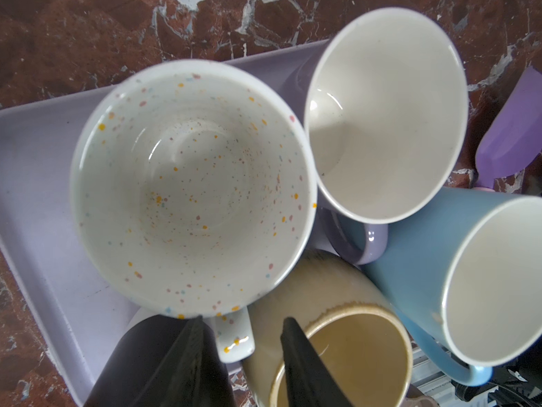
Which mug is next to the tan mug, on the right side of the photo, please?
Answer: The blue mug
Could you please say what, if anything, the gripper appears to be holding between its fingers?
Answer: The gripper does not appear to be holding anything between its fingers.
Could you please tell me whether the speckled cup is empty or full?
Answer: The speckled cup is empty.
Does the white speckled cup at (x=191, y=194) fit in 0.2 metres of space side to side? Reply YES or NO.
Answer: YES
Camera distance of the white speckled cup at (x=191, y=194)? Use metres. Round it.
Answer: The estimated depth of the white speckled cup at (x=191, y=194) from the camera is 0.16 metres.
